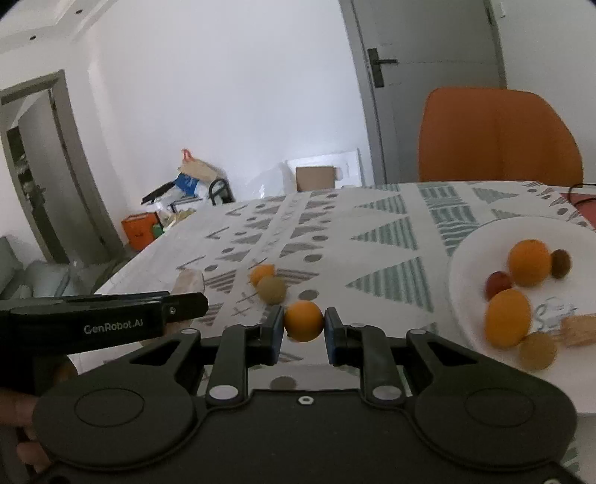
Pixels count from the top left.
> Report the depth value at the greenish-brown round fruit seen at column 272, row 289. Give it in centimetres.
25 centimetres
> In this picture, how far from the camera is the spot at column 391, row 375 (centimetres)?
6 centimetres
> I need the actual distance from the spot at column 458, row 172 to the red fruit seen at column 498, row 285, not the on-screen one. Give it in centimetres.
48 centimetres
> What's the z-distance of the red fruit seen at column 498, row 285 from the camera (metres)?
0.17 metres
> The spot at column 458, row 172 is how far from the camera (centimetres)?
56 centimetres
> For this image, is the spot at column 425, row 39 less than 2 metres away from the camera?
Yes
